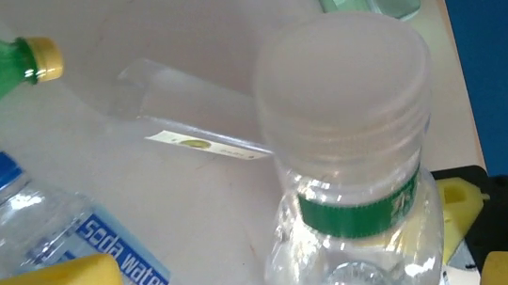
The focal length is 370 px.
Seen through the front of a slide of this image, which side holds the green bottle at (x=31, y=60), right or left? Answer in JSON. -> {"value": "left"}
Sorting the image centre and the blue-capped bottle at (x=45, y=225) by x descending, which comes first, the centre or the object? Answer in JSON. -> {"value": "the centre"}
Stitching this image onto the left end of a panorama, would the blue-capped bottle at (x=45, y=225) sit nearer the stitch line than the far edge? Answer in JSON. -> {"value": "no"}
